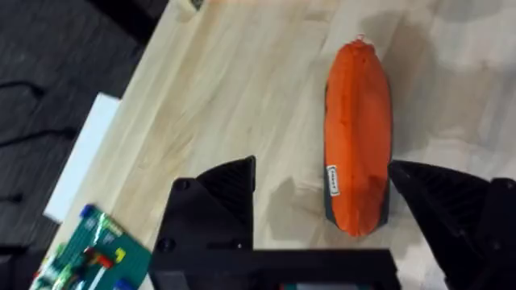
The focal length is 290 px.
the orange fabric measured length (meters): 0.231
the orange fabric physical width (meters): 0.078
farther one between the small white label @ (330, 168) and the green baseplate: green baseplate
dist the green baseplate @ (99, 234) to the orange fabric @ (357, 122) (meters): 0.442
viewer distance to the orange fabric (meters): 0.325
